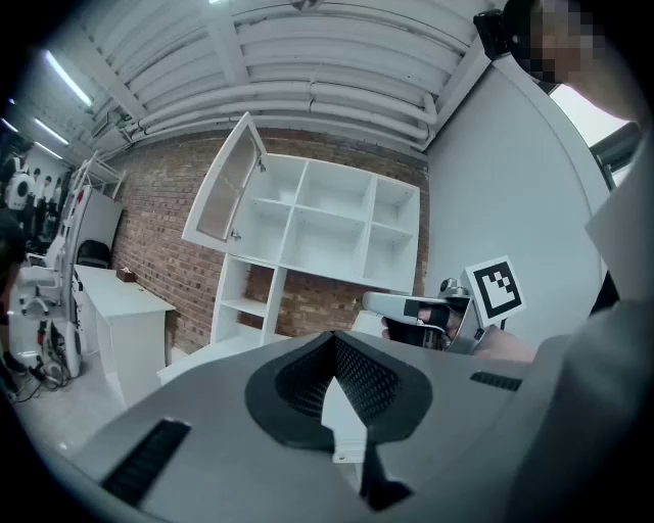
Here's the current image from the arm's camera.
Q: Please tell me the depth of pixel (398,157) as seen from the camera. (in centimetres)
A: 121.7
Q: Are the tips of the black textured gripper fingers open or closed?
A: They are closed
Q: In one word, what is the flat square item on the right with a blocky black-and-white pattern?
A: Marker
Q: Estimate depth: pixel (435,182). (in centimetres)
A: 109.7
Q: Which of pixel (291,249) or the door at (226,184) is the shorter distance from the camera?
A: door at (226,184)
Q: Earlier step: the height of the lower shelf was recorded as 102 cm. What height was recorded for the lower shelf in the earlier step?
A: 102 cm
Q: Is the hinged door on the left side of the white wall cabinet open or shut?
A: The hinged cabinet door is open.
